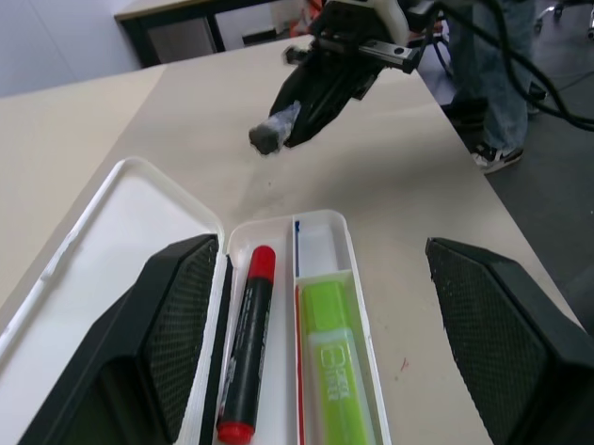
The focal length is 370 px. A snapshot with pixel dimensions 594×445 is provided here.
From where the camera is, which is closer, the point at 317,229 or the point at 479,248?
the point at 479,248

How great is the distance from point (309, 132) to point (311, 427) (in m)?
0.18

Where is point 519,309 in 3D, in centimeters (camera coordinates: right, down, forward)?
(3.9, 1.5, 6.5)

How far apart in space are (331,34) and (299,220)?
138 millimetres

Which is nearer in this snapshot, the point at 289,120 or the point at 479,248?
the point at 479,248

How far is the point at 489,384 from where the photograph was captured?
7.2 centimetres

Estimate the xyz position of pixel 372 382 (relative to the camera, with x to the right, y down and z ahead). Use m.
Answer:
(0.039, 0.083, 0.192)

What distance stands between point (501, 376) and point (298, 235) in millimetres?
229

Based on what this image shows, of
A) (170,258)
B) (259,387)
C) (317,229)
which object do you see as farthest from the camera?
(317,229)

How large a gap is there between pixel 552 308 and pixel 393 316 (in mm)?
177

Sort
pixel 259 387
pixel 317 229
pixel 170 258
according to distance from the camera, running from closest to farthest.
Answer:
pixel 170 258 < pixel 259 387 < pixel 317 229

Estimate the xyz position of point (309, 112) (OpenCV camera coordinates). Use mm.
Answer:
(8, -73, 248)

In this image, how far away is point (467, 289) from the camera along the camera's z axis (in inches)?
3.19

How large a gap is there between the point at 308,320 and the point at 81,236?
13.1 cm

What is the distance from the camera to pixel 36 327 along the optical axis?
150 mm

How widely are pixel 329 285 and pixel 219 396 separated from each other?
3.60 inches

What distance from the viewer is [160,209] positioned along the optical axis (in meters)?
0.23

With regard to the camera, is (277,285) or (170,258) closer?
(170,258)

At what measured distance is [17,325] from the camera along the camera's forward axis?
0.14 meters

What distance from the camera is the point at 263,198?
1.132 feet

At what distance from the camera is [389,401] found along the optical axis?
20.0 cm

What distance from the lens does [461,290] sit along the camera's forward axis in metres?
0.08

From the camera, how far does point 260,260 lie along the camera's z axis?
26.9cm
